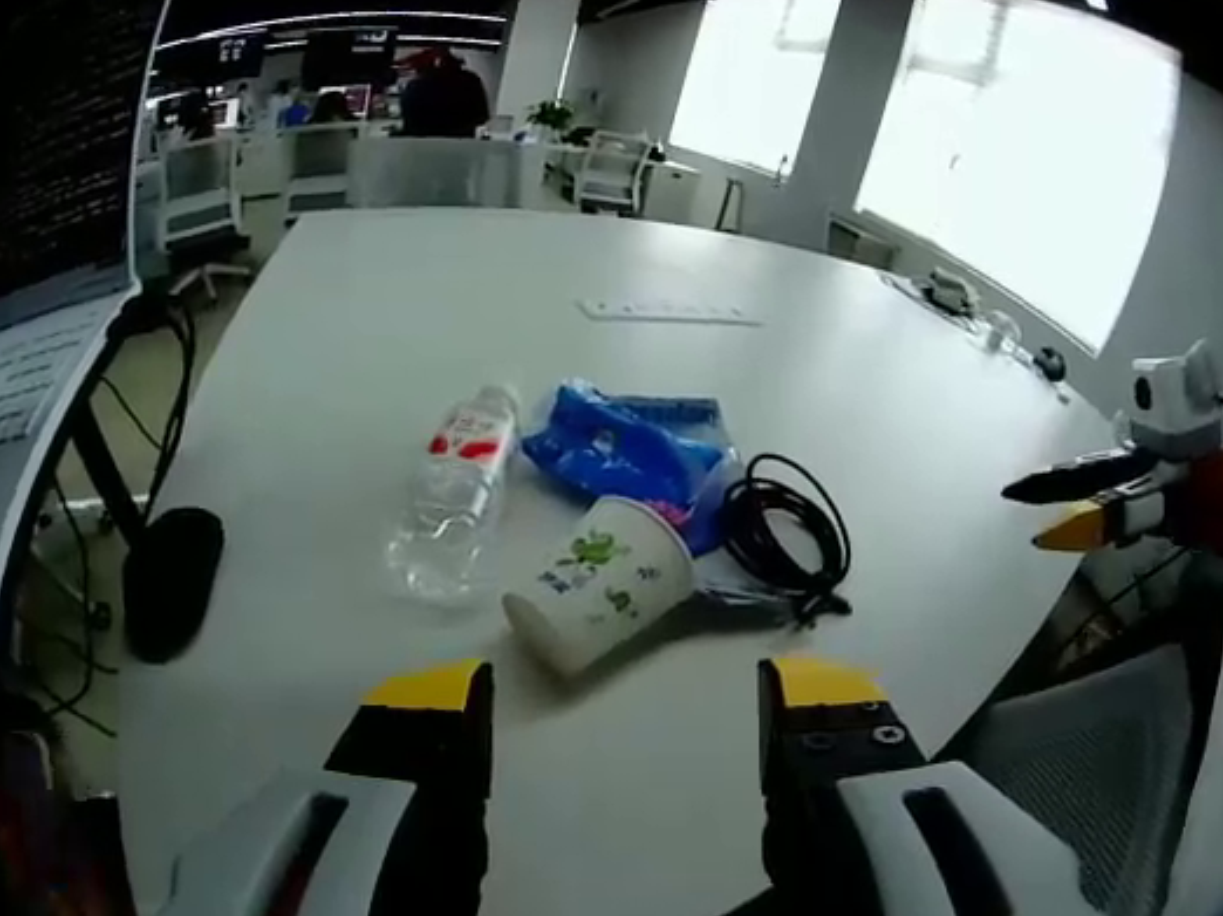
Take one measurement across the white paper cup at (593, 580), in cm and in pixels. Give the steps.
Real span ~ 5.6 cm
Edges: (560, 547), (642, 629)
Span in pixels = sqrt((642 - 560)**2 + (629 - 547)**2) = 116 px
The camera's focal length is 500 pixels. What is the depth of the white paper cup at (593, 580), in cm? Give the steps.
Distance from the camera = focal length * real span / span in pixels = 500 * 5.6 / 116 = 24.1 cm
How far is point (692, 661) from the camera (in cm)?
25.8
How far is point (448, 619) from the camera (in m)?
0.244
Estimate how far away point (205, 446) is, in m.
0.281
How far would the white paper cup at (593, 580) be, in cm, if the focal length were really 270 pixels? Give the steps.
Distance from the camera = focal length * real span / span in pixels = 270 * 5.6 / 116 = 13.0 cm
